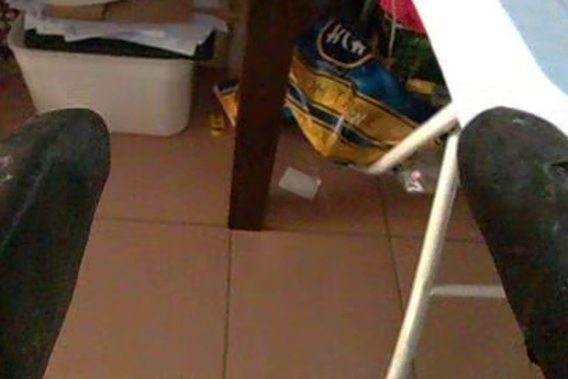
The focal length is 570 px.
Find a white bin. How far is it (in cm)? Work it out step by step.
Position in the image: (141, 95)
Edge pixels: (17, 61), (190, 106)
Size in the image = √((190 − 17)² + (106 − 61)²) = 179 px
True size ≈ 30.1 cm
Depth = focal length × true size / size in the image = 570 × 30.1 / 179 = 95.8 cm
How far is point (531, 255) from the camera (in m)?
0.075
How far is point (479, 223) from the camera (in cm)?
9.4
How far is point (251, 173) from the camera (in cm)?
84.8
